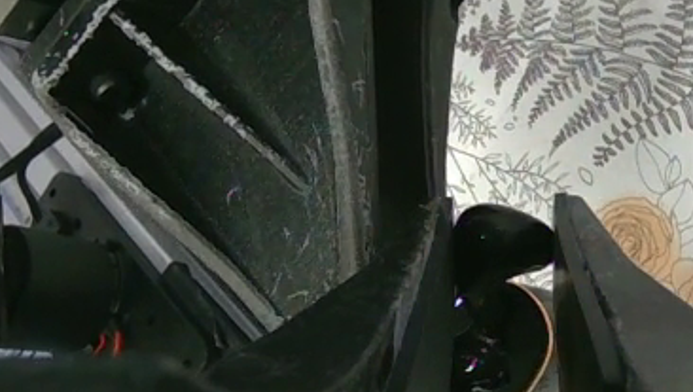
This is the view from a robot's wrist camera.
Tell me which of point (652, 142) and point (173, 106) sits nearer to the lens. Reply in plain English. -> That would be point (173, 106).
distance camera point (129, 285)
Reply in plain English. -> About 48.7 centimetres.
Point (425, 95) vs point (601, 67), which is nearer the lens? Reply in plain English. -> Going with point (425, 95).
